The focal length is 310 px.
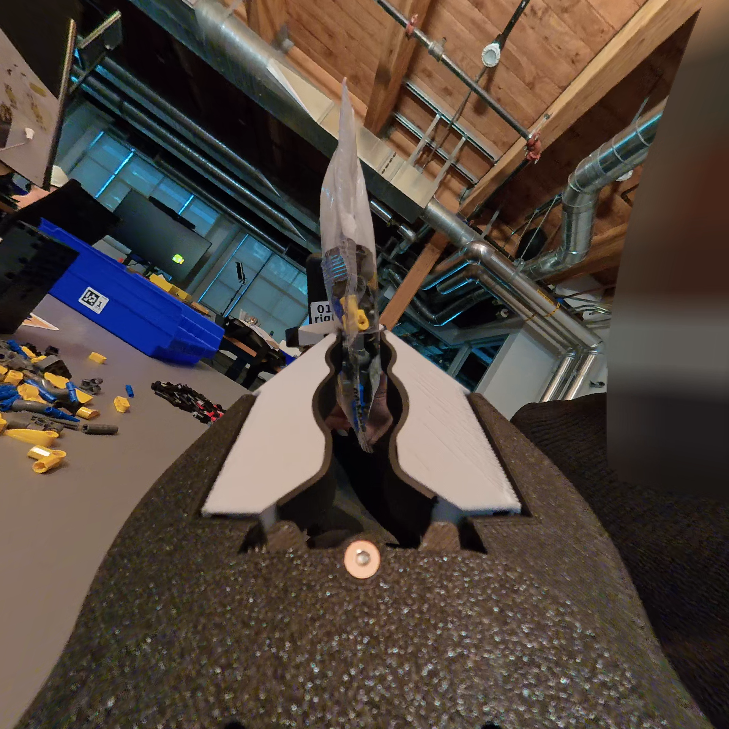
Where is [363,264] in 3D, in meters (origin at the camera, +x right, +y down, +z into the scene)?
(-0.001, -0.039, 0.119)

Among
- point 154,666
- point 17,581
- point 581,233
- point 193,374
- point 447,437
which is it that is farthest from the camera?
point 581,233

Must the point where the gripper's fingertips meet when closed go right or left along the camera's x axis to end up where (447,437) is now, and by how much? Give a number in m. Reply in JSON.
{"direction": "right", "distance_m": 0.022}

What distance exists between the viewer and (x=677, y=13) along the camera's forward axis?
4.520ft

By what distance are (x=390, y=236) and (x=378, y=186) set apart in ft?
5.537

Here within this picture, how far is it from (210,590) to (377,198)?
3.616 metres

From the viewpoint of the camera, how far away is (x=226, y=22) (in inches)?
92.30

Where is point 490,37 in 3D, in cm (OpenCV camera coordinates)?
(88.2, -228.4, 213.6)

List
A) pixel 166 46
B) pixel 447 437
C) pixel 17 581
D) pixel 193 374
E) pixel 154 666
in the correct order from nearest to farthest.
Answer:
pixel 154 666 < pixel 447 437 < pixel 17 581 < pixel 193 374 < pixel 166 46

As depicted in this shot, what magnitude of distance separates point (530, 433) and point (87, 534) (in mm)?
375

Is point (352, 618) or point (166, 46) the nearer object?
point (352, 618)

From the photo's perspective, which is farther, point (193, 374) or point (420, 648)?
point (193, 374)

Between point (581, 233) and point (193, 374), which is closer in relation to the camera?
point (193, 374)

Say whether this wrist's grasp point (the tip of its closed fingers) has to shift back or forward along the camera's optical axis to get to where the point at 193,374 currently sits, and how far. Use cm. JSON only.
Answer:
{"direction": "forward", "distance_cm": 45.8}

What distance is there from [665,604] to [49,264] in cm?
55.8

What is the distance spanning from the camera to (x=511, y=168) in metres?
2.485

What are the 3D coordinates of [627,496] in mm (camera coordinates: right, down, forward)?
(213, 107, 248)

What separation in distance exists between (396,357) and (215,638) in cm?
8.8

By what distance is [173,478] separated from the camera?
69 mm

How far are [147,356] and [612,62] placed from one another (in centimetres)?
258.0

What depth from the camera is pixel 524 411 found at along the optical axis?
0.380 m

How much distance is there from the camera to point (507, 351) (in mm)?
3301

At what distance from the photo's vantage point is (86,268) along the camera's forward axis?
0.523m

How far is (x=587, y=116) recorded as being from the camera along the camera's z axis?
7.213 feet

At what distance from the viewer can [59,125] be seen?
0.451 metres

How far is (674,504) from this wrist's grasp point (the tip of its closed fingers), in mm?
271

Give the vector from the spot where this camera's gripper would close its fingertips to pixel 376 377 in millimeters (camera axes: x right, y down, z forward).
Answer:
(5, 20, -12)
